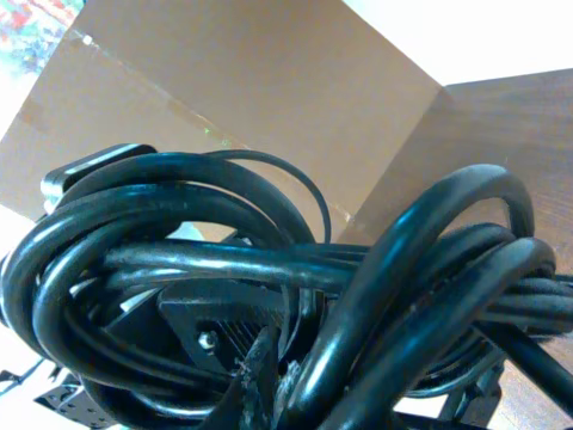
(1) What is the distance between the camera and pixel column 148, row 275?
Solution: 0.11 meters
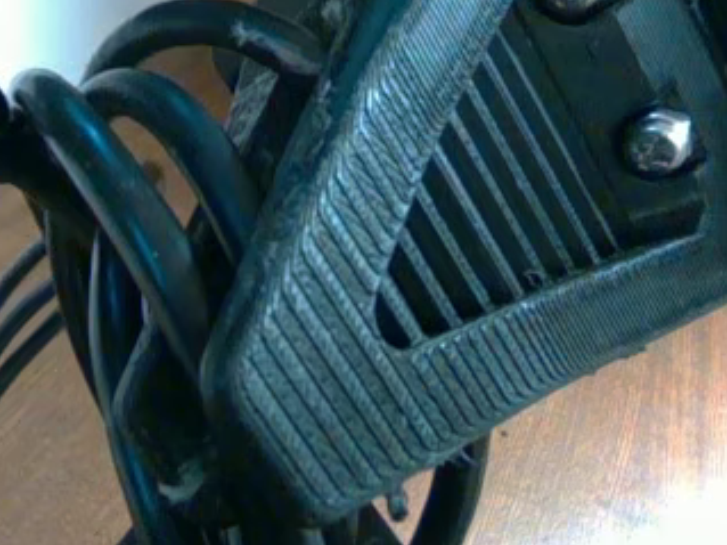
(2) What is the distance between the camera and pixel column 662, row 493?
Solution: 0.54 meters
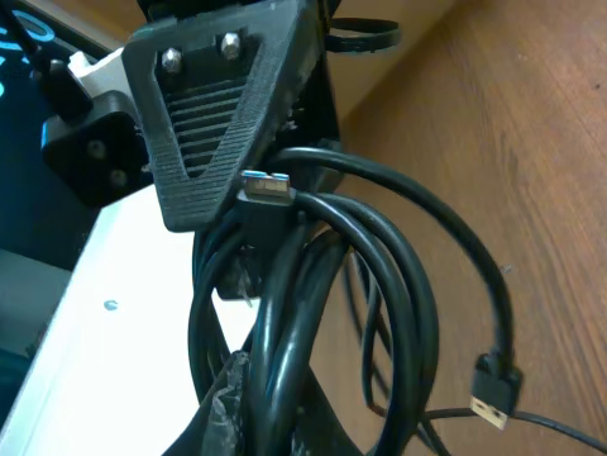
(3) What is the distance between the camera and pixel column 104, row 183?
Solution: 0.18 meters
